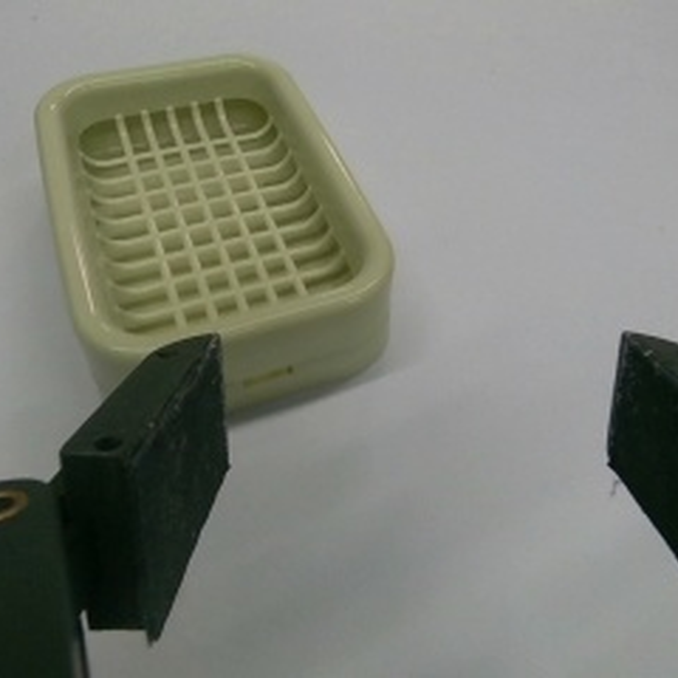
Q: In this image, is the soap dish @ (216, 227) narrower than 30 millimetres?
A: no
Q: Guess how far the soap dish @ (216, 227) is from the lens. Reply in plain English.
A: Close to 190 millimetres.
